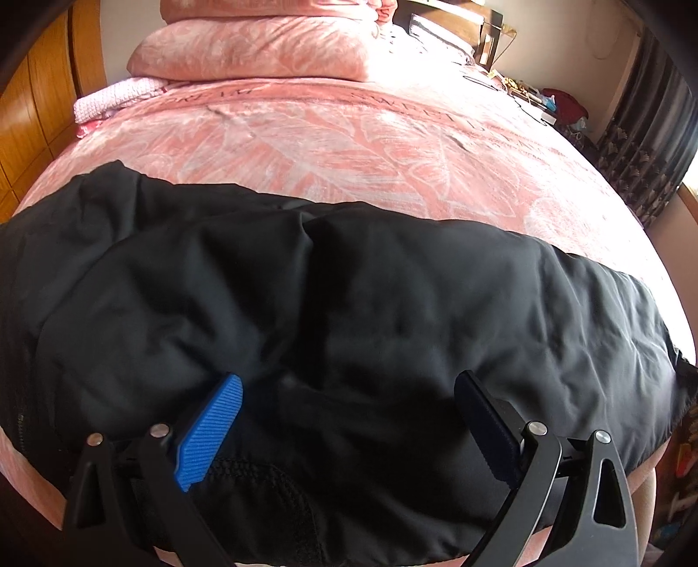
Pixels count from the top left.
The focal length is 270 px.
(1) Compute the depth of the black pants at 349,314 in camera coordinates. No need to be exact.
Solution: 5 inches
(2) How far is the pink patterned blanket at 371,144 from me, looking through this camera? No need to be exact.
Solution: 10 inches
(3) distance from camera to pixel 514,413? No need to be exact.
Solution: 3 inches
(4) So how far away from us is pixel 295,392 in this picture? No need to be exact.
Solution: 4 inches
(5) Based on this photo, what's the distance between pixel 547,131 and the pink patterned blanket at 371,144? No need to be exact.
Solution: 31 inches
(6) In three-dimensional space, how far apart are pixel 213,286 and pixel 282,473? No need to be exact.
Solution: 4 inches
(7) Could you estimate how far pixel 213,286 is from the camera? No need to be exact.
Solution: 4 inches
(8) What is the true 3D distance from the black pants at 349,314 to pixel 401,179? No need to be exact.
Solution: 7 inches
